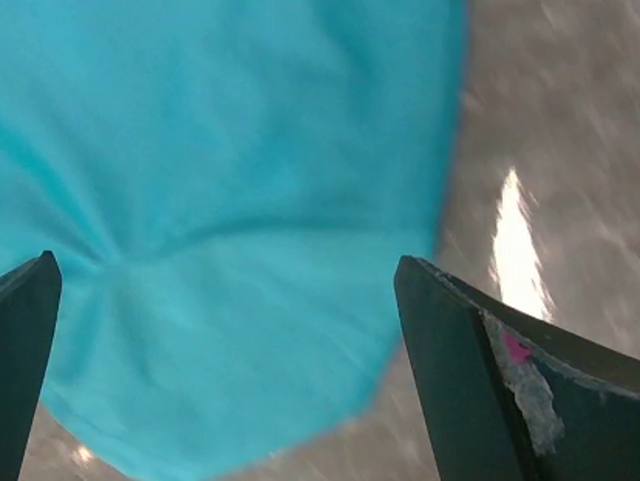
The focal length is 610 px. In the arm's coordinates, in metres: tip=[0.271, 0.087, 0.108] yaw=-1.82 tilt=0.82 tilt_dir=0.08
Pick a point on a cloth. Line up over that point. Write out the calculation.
Cloth: pixel (146, 45)
Going straight down, the gripper lands at: (305, 215)
Offset right in the picture ≈ -0.067 m
Offset up in the picture ≈ 0.069 m
Picture right, in the arm's axes = (cos(yaw), sin(yaw)) = (cos(-1.82), sin(-1.82)) = (-0.247, -0.969)
Picture up, in the arm's axes = (-sin(yaw), cos(yaw)) = (0.969, -0.247)
Move = offset right * picture right + offset up * picture up = -0.067 * (-0.247, -0.969) + 0.069 * (0.969, -0.247) = (0.083, 0.048) m
Target = tip + move = (0.271, 0.087) + (0.083, 0.048) = (0.354, 0.135) m
Length of the move = sqrt(0.083^2 + 0.048^2) = 0.096 m
Lined up before the move (within 0.02 m)? 0.096 >= 0.02, so no
